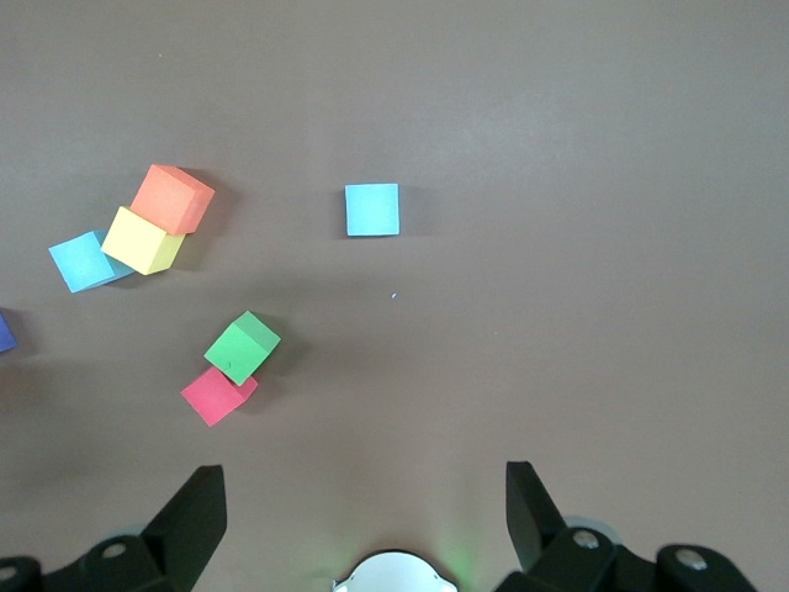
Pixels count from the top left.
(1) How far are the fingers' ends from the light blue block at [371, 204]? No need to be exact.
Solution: I'd put it at 42 centimeters.
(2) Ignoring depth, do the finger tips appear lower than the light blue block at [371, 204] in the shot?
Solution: Yes.
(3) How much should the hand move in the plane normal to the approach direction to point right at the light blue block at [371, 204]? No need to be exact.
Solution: It's 2 centimeters left and 12 centimeters up.
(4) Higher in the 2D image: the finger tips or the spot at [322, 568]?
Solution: The finger tips are higher in the 2D image.
